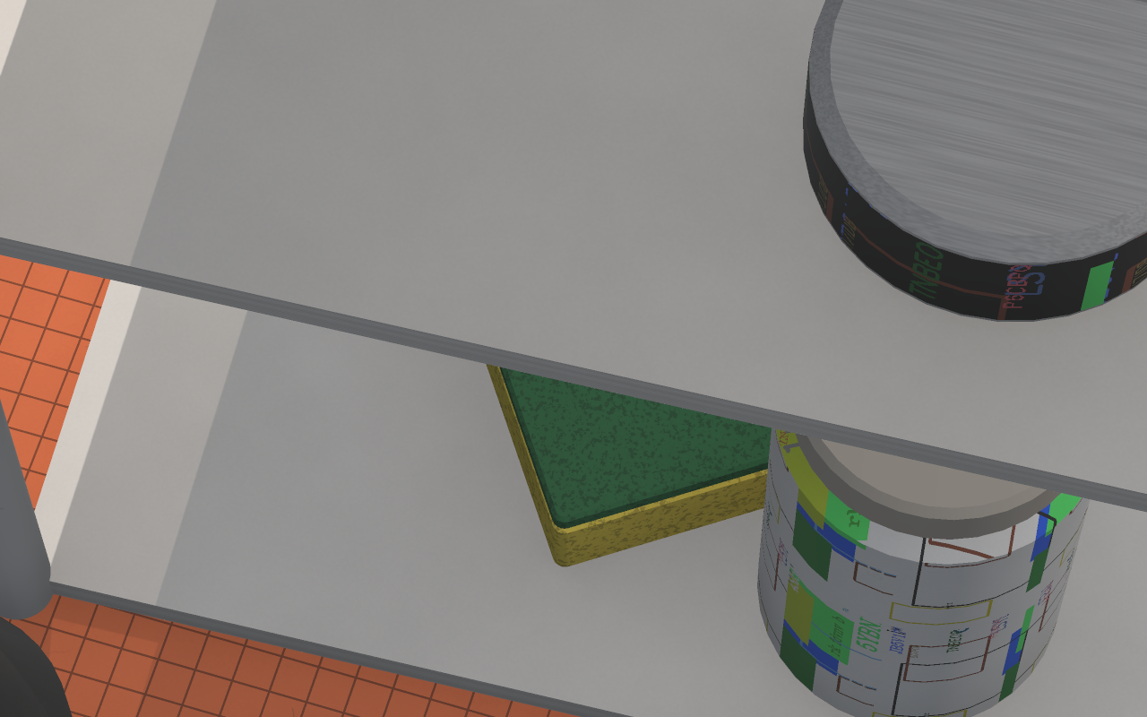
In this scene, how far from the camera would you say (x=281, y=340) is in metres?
1.080

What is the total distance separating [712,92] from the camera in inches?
34.93

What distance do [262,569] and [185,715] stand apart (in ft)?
0.134

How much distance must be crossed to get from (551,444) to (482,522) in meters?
0.037

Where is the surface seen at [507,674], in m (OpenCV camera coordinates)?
(-0.016, 0.078, 1.041)

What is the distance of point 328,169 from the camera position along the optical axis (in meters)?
0.880

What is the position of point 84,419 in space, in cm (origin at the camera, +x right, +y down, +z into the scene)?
(-12.4, 1.6, 107.1)

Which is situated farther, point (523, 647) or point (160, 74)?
point (523, 647)

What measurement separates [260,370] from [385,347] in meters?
0.033

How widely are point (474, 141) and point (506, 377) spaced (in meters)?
0.167

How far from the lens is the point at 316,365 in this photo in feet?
3.533

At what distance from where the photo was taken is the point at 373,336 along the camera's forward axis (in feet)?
2.860

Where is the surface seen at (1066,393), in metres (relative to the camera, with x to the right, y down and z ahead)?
(0.100, 0.007, 0.857)

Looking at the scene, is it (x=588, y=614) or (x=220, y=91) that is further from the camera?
(x=588, y=614)

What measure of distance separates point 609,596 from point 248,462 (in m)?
0.098

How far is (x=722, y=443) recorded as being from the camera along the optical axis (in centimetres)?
103.3

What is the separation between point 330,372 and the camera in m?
1.076

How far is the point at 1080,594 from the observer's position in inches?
41.32

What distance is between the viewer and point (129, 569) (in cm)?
105.3

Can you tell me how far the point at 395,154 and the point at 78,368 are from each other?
0.750 ft
